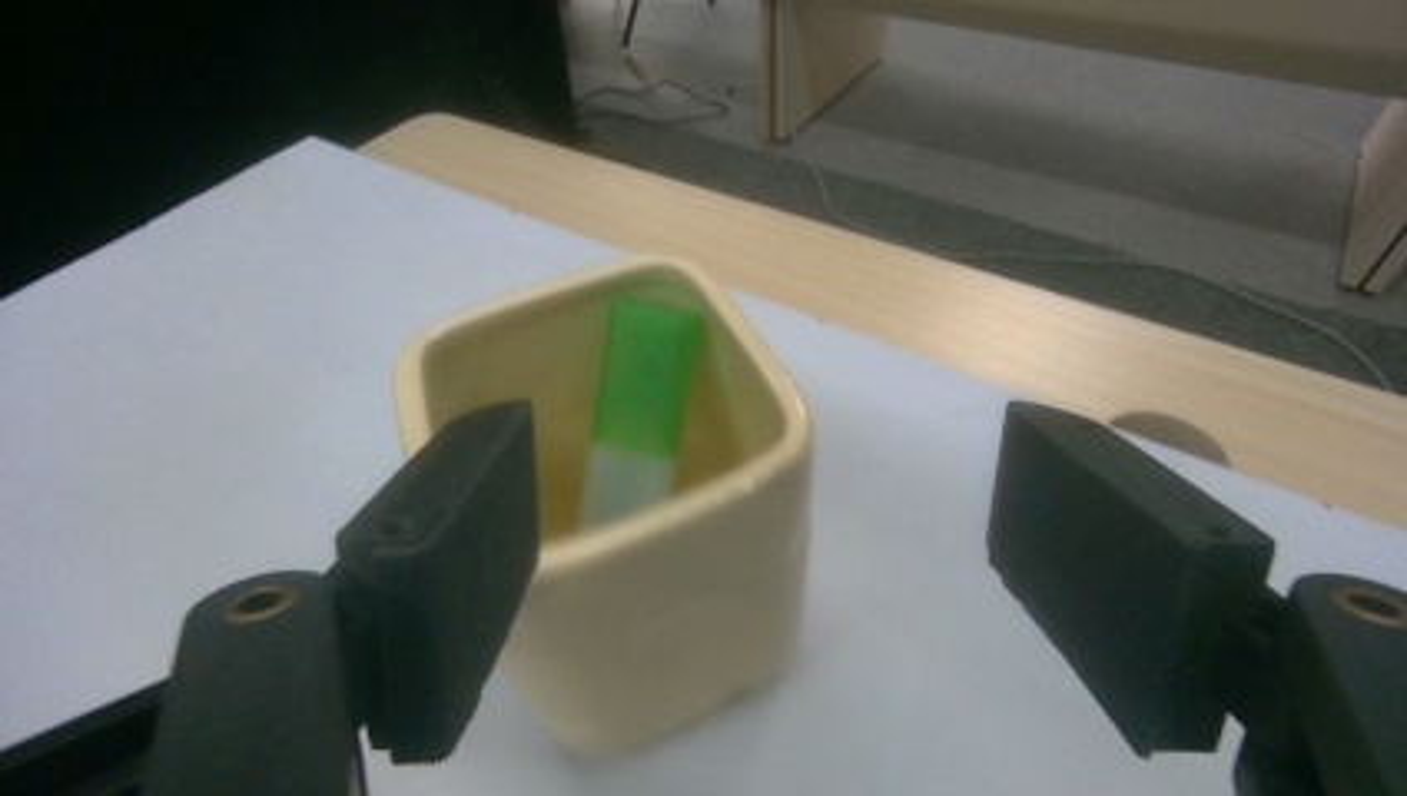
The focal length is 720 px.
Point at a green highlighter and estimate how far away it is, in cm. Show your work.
Location: (652, 330)
Opposite edges: (594, 410), (683, 423)
Size in the image = sqrt((683 - 594)**2 + (423 - 410)**2) = 90 px
True size ~ 2.2 cm
Depth = focal length * true size / size in the image = 720 * 2.2 / 90 = 17.6 cm
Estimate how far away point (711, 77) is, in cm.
203.2
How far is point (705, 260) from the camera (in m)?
0.416
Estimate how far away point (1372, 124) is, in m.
1.758
